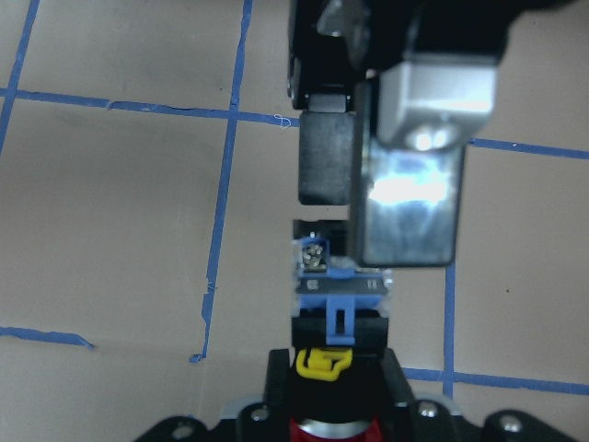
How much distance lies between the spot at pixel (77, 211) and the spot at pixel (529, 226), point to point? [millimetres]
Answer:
466 millimetres
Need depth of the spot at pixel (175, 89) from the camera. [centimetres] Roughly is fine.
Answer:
46 centimetres
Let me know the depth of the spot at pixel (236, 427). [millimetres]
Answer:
109 millimetres
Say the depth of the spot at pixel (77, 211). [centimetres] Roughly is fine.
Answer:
43 centimetres
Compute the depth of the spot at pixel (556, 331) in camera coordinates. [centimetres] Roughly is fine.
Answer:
43 centimetres
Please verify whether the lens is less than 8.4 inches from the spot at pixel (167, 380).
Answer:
Nope
